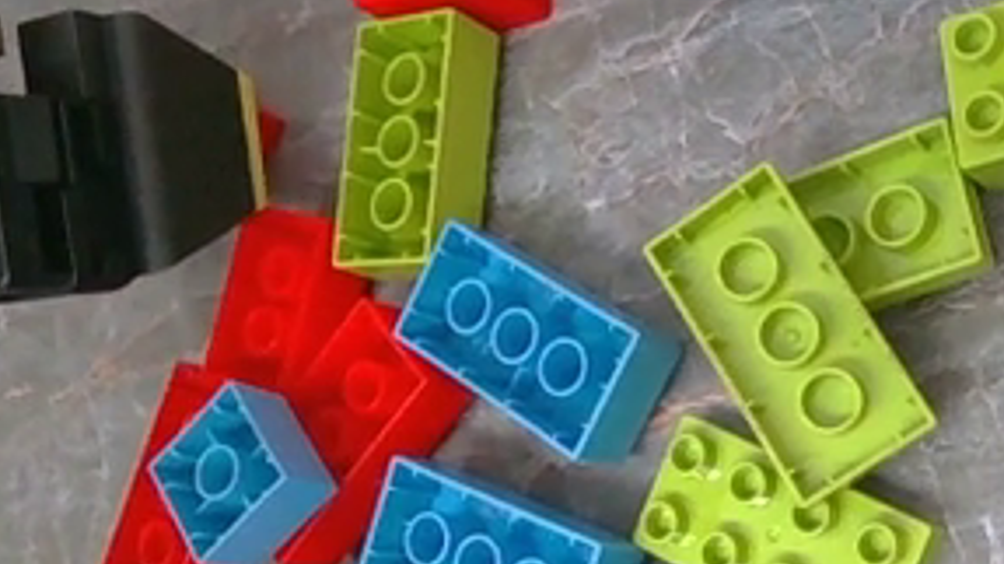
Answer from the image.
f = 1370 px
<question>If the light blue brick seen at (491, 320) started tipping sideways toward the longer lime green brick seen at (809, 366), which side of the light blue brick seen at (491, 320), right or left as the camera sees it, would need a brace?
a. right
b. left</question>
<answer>a</answer>
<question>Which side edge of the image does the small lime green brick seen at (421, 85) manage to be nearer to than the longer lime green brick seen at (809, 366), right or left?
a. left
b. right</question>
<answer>a</answer>
